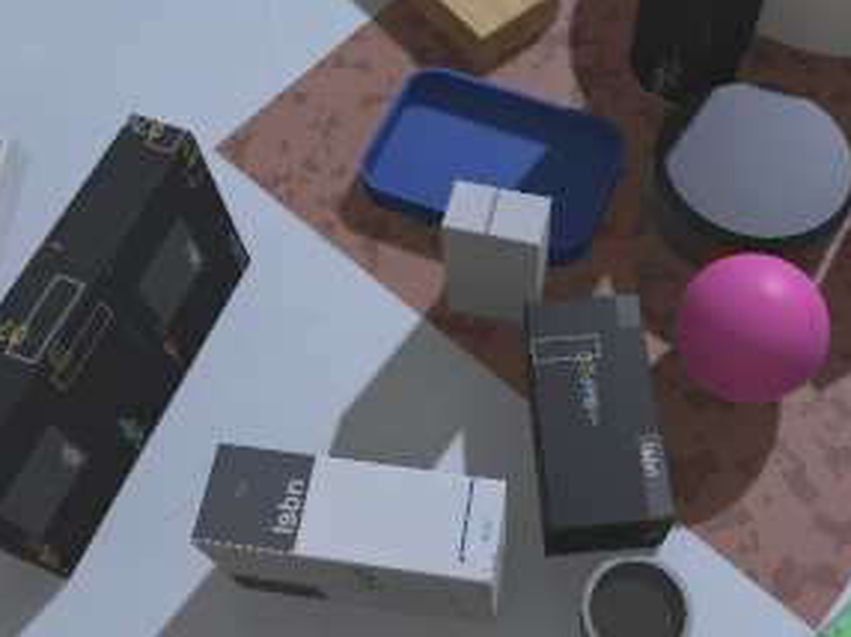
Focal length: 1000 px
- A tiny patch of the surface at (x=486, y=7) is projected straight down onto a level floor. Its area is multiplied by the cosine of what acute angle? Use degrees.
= 0
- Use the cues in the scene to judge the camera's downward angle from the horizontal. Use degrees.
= 64
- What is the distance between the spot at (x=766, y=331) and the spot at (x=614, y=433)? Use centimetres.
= 6.4
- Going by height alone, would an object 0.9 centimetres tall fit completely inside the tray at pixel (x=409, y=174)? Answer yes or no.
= yes
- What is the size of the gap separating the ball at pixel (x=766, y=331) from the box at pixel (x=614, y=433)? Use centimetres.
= 1.4
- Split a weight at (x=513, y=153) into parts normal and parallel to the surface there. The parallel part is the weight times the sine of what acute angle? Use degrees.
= 0
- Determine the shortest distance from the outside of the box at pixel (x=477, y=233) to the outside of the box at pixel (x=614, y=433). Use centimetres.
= 0.6
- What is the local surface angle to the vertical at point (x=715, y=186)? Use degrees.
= 90
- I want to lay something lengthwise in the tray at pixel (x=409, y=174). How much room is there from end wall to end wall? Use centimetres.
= 10.2
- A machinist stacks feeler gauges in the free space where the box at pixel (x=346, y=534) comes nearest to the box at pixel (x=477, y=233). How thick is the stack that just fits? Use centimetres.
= 8.6
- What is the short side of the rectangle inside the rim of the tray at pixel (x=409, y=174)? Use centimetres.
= 6.7
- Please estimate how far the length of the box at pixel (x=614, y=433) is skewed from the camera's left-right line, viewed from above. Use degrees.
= 87
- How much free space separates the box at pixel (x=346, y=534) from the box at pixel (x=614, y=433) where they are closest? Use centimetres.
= 1.4
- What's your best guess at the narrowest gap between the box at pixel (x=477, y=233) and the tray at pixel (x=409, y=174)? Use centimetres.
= 1.0
